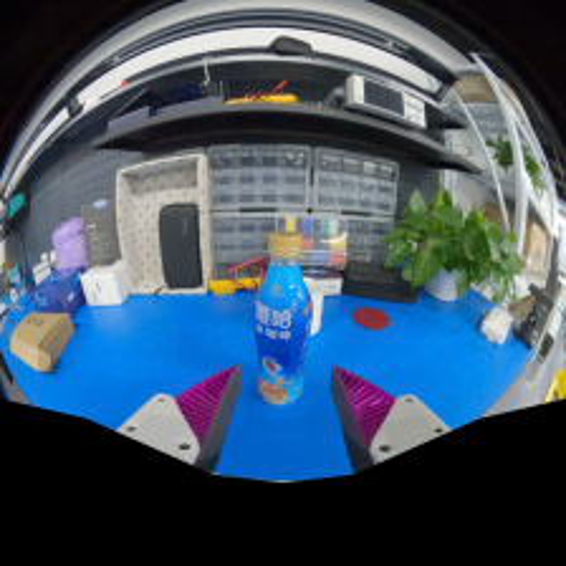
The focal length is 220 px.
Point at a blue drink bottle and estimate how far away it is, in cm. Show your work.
Pixel: (284, 304)
Edge pixels: (256, 318), (309, 318)
Span in the image = 309 - 256 = 53 px
Physical span ≈ 5.0 cm
Depth = focal length × physical span / span in the image = 220 × 5.0 / 53 = 20.8 cm
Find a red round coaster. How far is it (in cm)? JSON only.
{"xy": [372, 319], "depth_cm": 45.7}
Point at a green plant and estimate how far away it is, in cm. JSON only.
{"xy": [438, 246], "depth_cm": 40.8}
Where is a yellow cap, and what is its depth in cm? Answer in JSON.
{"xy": [281, 243], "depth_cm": 18.7}
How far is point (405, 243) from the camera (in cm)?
49.4
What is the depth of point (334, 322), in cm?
45.2
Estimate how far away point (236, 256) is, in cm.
61.7
